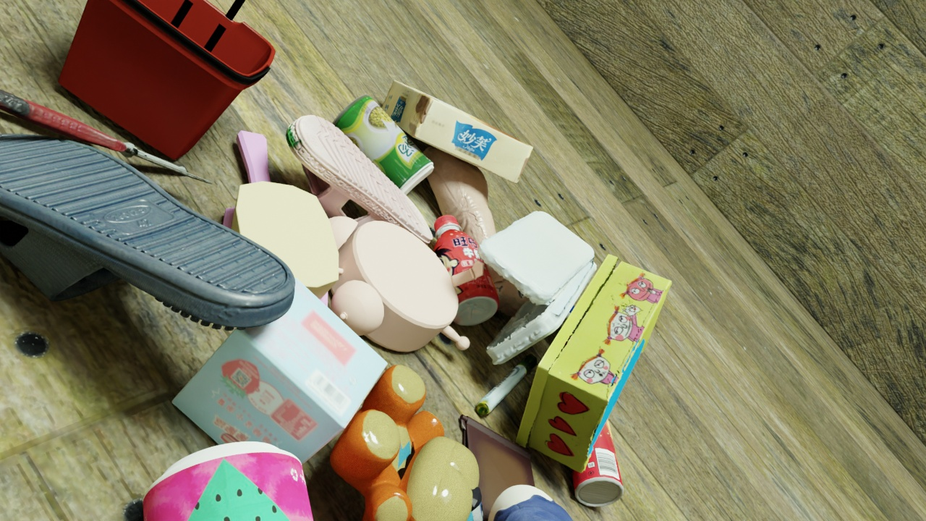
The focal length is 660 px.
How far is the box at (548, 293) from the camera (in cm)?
74.7
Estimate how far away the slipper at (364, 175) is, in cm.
71.3
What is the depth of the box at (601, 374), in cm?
71.4
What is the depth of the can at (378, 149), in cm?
81.8
